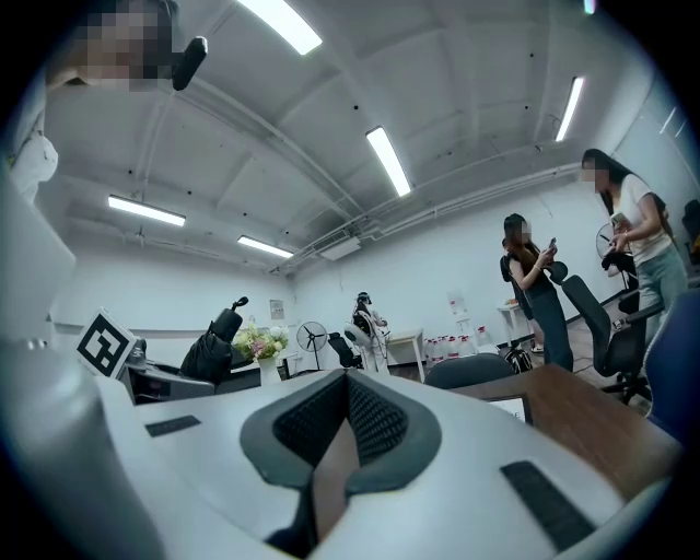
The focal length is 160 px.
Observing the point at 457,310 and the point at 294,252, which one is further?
the point at 294,252

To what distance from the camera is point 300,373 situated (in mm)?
4050

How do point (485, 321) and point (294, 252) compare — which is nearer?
point (485, 321)

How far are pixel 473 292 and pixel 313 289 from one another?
3.659 metres

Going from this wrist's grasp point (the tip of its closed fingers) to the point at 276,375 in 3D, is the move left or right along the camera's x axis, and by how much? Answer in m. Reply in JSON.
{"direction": "left", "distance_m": 0.283}

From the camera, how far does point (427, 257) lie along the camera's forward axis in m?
2.968

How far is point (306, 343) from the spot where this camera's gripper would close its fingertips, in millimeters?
4167

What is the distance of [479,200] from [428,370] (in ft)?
10.174

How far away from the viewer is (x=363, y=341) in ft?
6.563

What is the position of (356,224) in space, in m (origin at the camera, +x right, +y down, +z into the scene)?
(0.128, -1.234, 3.270)

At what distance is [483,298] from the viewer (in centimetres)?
234.6

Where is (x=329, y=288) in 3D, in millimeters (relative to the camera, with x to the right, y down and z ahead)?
(-503, 87, 4112)

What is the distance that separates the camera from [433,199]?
9.497 ft

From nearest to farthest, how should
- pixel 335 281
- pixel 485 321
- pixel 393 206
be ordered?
pixel 485 321, pixel 393 206, pixel 335 281

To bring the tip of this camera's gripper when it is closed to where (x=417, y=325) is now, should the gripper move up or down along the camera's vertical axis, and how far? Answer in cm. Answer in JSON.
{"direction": "down", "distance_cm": 70.4}

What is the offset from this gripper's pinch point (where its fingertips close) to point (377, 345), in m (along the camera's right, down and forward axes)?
(0.375, 0.738, 1.970)

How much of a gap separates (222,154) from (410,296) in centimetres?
375.0

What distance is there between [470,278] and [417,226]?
144.5 cm

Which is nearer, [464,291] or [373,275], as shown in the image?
[464,291]

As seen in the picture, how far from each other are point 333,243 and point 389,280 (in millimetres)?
1391

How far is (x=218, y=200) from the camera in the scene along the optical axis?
6.804 feet

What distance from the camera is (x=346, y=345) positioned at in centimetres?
339.1

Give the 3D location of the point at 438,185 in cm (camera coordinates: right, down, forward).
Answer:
(180.5, -203.7, 284.5)

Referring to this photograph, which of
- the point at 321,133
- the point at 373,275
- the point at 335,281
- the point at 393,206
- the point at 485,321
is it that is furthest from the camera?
the point at 335,281

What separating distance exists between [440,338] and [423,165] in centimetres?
312.8

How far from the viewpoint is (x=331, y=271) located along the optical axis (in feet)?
13.617

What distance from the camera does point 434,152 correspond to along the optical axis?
2.272 m
